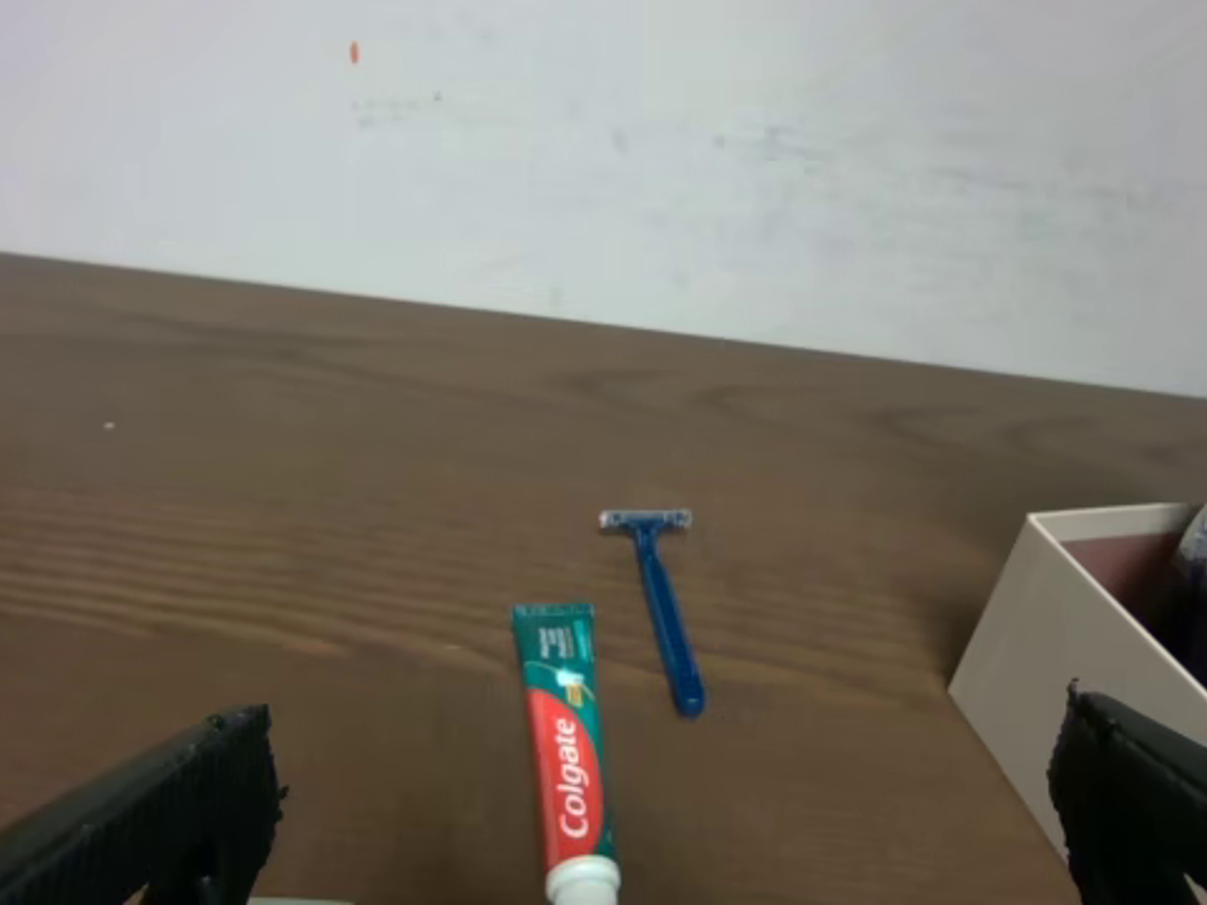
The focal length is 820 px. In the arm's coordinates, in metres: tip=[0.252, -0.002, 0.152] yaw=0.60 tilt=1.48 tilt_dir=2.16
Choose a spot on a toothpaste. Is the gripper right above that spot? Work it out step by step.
Toothpaste: pixel (551, 627)
Spot straight below the gripper: below the image
Gap right in the image ≈ -0.016 m
Gap up in the image ≈ 0.180 m
Image right, in the arm's axes = (cos(yaw), sin(yaw)) = (cos(0.60), sin(0.60)) = (0.825, 0.565)
Image up, in the arm's axes = (-sin(yaw), cos(yaw)) = (-0.565, 0.825)
Move = gap right × image right + gap up × image up = -0.016 × (0.825, 0.565) + 0.180 × (-0.565, 0.825) = (-0.115, 0.139) m
Target = tip + move = (0.252, -0.002) + (-0.115, 0.139) = (0.137, 0.137) m
Length of the move = √((-0.115)² + 0.139²) = 0.180 m
Lined up (within 0.02 m)? 0.180 ≥ 0.02, so no
